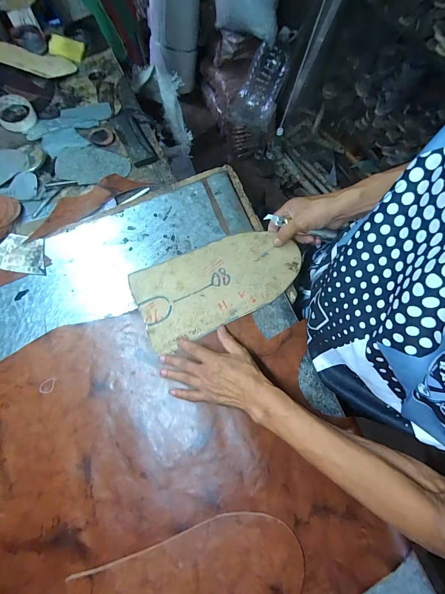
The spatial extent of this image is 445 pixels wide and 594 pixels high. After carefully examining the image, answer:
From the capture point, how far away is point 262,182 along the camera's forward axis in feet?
5.687

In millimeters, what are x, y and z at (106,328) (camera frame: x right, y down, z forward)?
(-201, 55, 486)

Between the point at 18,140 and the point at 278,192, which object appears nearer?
the point at 18,140

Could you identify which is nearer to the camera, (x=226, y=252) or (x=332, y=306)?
(x=332, y=306)

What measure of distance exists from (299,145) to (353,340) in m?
1.613

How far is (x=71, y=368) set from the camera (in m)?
0.465

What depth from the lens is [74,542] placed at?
0.387 metres

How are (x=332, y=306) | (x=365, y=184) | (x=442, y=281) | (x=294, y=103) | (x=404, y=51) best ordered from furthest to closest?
(x=294, y=103) → (x=404, y=51) → (x=365, y=184) → (x=332, y=306) → (x=442, y=281)

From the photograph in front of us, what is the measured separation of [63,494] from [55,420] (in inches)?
4.06

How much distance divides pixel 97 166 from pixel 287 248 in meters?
0.451

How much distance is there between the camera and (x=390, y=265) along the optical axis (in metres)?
0.289

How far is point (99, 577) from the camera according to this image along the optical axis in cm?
36.9

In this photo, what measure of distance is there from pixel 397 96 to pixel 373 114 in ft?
0.451

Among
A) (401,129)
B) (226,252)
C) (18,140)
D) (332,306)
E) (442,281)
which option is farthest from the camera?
(401,129)

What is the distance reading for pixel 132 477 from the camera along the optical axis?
0.411 metres

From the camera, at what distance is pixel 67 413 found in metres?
0.441

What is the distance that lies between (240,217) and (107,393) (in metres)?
0.389

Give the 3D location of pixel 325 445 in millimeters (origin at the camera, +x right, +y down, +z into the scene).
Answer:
(122, 176, 332)

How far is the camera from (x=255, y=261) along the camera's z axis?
1.667 feet

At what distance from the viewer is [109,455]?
421 mm

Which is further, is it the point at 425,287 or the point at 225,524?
the point at 225,524

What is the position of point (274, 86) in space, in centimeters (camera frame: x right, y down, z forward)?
(28.1, -113.5, 151.3)

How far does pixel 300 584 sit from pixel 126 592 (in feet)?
0.745
